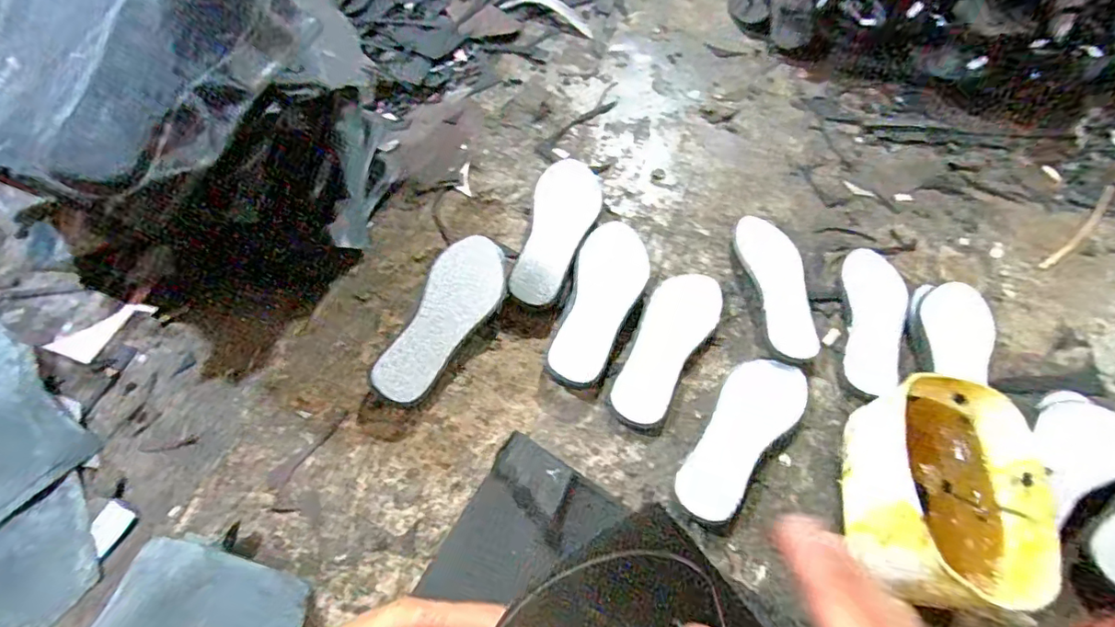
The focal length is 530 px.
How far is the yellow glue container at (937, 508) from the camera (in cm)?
53.0
